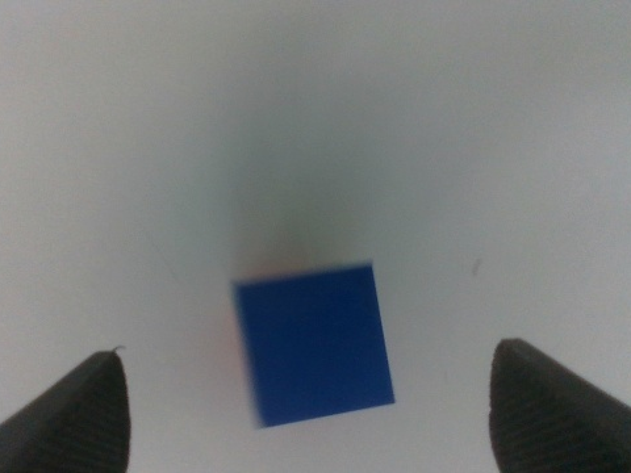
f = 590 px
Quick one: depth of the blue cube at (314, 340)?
About 21.9 cm from the camera.
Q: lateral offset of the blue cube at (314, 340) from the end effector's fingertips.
Approximately 0.5 cm to the right.
